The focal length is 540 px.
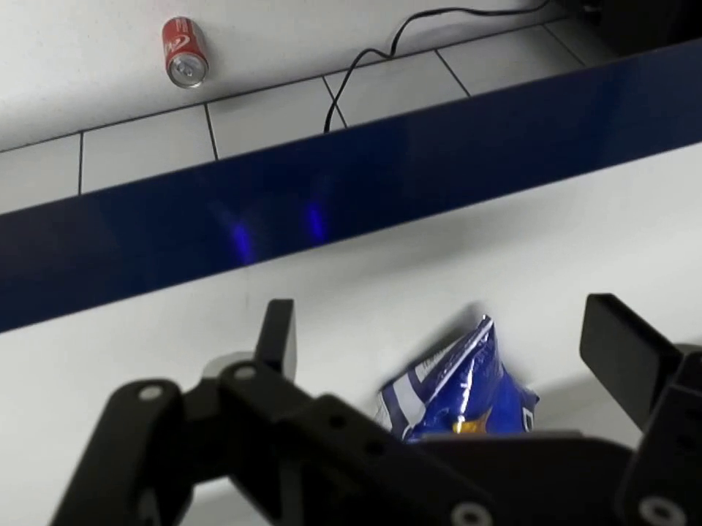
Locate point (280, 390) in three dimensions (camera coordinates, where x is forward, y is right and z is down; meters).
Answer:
(0.109, -0.014, 0.026)

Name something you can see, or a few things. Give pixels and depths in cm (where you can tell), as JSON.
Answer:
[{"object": "Coca-Cola can", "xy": [185, 55], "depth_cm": 73.6}, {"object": "white counter", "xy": [49, 58], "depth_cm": 75.6}, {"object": "crinkled blue foil packet", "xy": [468, 391]}, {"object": "overhead cabinet", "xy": [12, 387]}]

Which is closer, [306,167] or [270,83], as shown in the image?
[306,167]

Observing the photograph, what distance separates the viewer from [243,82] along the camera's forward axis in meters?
0.860

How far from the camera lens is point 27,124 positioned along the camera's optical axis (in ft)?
2.704

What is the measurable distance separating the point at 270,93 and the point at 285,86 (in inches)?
1.08

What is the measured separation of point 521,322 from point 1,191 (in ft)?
2.487

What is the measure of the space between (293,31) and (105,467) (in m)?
0.827

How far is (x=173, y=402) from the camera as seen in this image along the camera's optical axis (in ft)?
0.342

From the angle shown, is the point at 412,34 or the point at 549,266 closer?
the point at 549,266

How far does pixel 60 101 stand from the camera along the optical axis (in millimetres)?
808

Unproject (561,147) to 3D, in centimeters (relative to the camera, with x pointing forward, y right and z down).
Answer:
(26.5, 10.3, -5.7)

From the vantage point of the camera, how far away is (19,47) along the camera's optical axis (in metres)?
0.734

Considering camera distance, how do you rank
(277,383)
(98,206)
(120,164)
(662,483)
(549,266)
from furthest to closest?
(120,164), (549,266), (98,206), (277,383), (662,483)

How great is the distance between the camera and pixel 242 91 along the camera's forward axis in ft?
2.855

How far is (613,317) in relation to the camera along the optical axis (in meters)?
0.144

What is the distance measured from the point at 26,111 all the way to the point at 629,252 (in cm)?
84.8

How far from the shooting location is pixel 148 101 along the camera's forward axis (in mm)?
844
